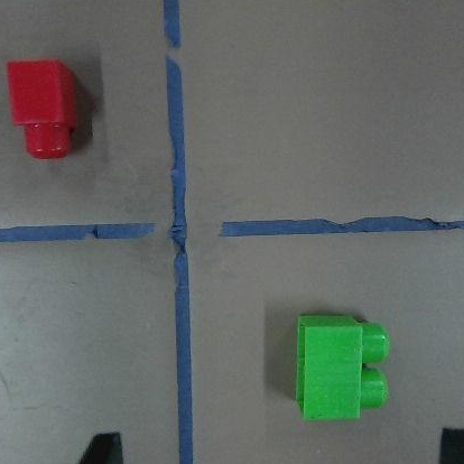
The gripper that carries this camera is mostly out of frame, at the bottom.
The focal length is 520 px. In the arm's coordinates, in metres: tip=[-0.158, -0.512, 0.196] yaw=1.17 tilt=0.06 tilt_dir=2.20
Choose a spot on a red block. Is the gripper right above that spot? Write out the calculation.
Red block: at (42, 90)
Going straight down, the gripper lands at: (248, 321)
Offset right in the image ≈ -0.121 m
Offset up in the image ≈ 0.151 m
Image right, in the arm's axes = (cos(yaw), sin(yaw)) = (cos(1.17), sin(1.17)) = (0.390, 0.921)
Image up, in the arm's axes = (-sin(yaw), cos(yaw)) = (-0.921, 0.390)
Move = offset right × image right + offset up × image up = -0.121 × (0.390, 0.921) + 0.151 × (-0.921, 0.390) = (-0.186, -0.053) m
Goal = tip + move = (-0.158, -0.512) + (-0.186, -0.053) = (-0.344, -0.565) m
Distance to move = √((-0.186)² + (-0.053)²) = 0.193 m
Lined up (within 0.02 m)? 0.193 ≥ 0.02, so no
